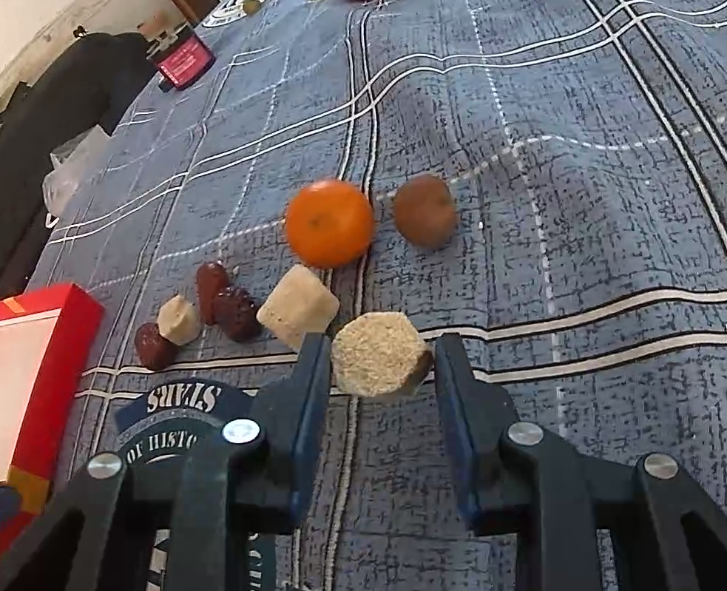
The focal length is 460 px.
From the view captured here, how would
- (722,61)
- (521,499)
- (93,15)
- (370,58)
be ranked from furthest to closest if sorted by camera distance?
(93,15) > (370,58) > (722,61) > (521,499)

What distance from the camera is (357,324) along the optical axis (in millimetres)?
127

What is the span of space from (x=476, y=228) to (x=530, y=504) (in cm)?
11.3

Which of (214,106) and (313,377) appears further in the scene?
(214,106)

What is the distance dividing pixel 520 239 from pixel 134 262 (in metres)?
0.24

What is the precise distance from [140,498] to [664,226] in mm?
158

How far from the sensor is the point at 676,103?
0.14m

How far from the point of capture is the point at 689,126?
13.3 centimetres

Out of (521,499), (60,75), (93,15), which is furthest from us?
(93,15)

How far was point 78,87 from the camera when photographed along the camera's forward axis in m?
1.01

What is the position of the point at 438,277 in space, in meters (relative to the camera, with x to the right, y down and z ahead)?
(0.027, -0.006, 0.159)

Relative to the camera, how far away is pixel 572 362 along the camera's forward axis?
0.12m

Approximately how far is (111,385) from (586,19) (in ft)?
1.07

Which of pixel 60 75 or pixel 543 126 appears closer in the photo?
pixel 543 126

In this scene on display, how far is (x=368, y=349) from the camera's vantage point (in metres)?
0.12

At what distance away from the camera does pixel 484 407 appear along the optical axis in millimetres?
92

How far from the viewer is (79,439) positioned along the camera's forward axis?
21.3 cm

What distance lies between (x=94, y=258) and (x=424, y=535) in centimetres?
32.2

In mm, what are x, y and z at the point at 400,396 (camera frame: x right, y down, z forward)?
(10, 27, 121)

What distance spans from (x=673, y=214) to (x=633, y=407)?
0.07 m

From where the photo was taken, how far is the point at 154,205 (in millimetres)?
306

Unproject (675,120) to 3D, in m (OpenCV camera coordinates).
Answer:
(0.123, -0.065, 0.138)

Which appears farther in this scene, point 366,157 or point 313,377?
point 366,157
